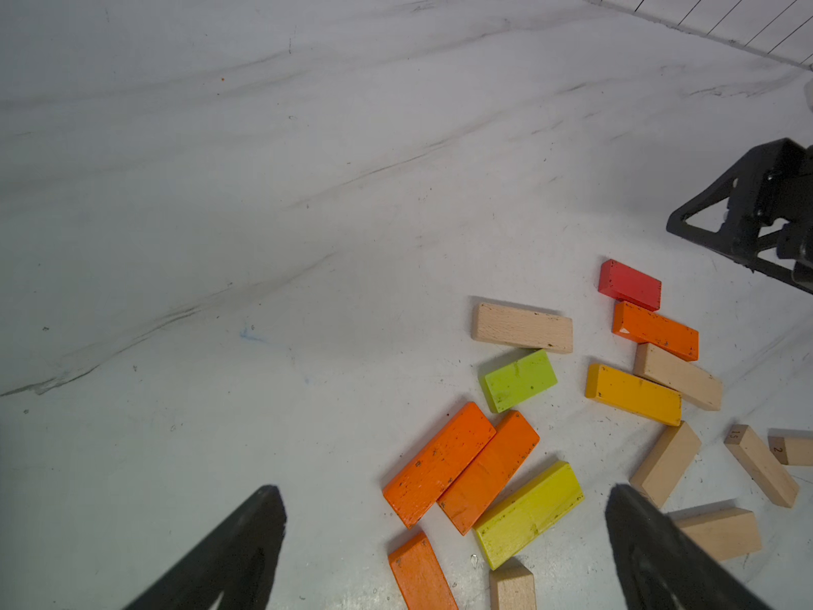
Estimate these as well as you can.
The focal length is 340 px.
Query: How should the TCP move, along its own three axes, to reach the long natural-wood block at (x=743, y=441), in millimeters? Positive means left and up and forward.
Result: -291, -167, 174
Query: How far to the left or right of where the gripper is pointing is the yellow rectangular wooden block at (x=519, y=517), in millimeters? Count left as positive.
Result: -61
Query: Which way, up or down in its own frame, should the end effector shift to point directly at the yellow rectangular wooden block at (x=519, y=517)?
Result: down
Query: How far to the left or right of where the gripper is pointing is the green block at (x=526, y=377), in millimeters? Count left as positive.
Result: -74
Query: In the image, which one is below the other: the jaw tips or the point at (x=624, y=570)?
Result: The point at (x=624, y=570)
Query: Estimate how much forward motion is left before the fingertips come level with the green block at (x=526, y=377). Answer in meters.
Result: 0.163
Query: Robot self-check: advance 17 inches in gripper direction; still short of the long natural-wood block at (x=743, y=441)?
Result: No
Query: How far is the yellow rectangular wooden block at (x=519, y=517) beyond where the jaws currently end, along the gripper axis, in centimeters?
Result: 9.8
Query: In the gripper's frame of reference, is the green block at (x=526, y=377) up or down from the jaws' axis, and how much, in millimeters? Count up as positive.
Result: -88
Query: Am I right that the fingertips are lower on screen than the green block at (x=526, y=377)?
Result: Yes
